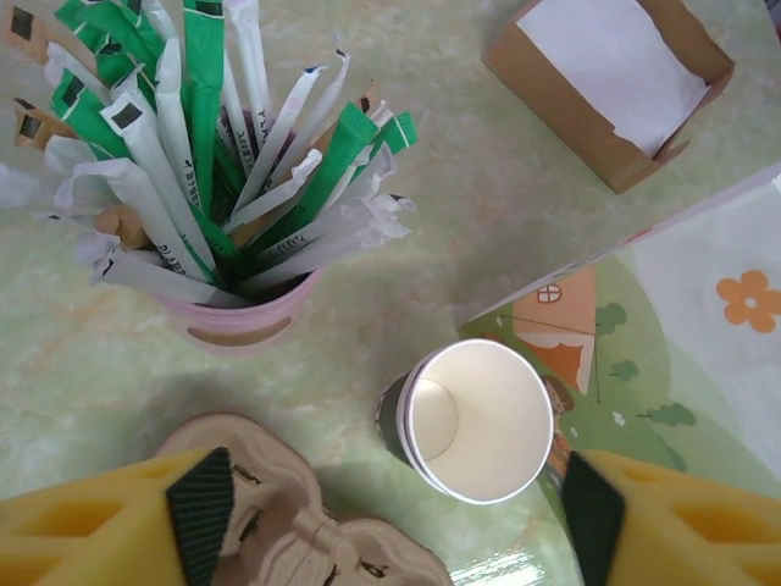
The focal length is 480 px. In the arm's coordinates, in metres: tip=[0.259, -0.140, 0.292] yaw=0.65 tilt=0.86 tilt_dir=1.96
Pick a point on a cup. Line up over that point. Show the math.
Cup: pixel (477, 421)
Going straight down, the gripper lands at: (292, 442)
Offset right in the image ≈ 0.132 m
Offset up in the image ≈ 0.017 m
Image right, in the arm's axes = (cos(yaw), sin(yaw)) = (cos(0.65), sin(0.65)) = (0.796, 0.605)
Image up, in the arm's axes = (-sin(yaw), cos(yaw)) = (-0.605, 0.796)
Move = offset right × image right + offset up × image up = 0.132 × (0.796, 0.605) + 0.017 × (-0.605, 0.796) = (0.095, 0.093) m
New position = tip + move = (0.259, -0.140) + (0.095, 0.093) = (0.354, -0.047) m
Distance to move = √(0.095² + 0.093²) = 0.133 m
Lined up to begin with (within 0.02 m)? 0.133 ≥ 0.02, so no
